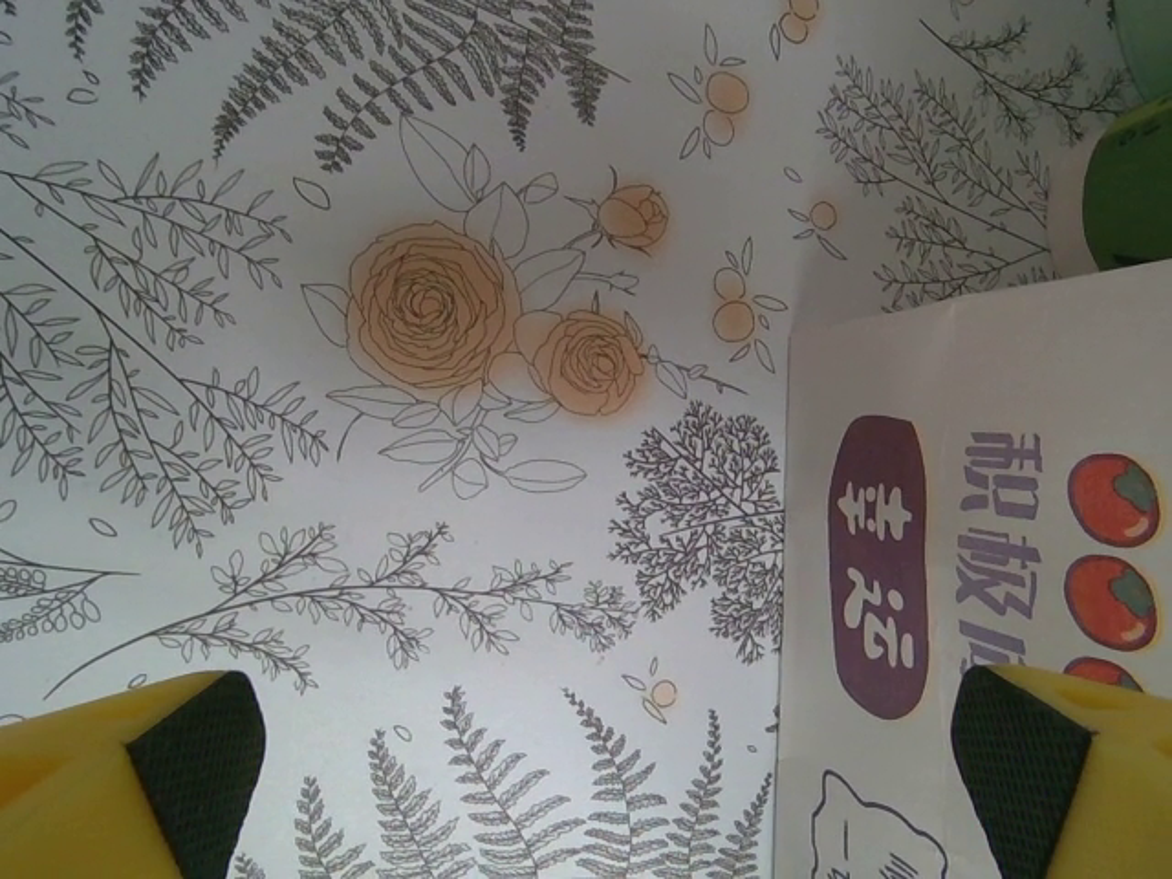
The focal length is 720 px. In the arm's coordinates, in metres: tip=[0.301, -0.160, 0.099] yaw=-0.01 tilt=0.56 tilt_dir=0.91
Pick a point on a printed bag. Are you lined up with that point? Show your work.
Printed bag: at (971, 550)
Spot straight below the gripper: (479, 577)
Gap right in the picture ≈ 0.086 m
Gap up in the picture ≈ 0.010 m
Picture right, in the arm's axes = (cos(yaw), sin(yaw)) = (cos(-0.01), sin(-0.01)) = (1.000, -0.010)
Picture up, in the arm's axes = (-sin(yaw), cos(yaw)) = (0.010, 1.000)
Move = gap right * picture right + gap up * picture up = 0.086 * (1.000, -0.010) + 0.010 * (0.010, 1.000) = (0.086, 0.009) m
Target = tip + move = (0.301, -0.160) + (0.086, 0.009) = (0.387, -0.151) m
Length of the move = sqrt(0.086^2 + 0.009^2) = 0.086 m
Lined up (within 0.02 m)? 0.086 >= 0.02, so no
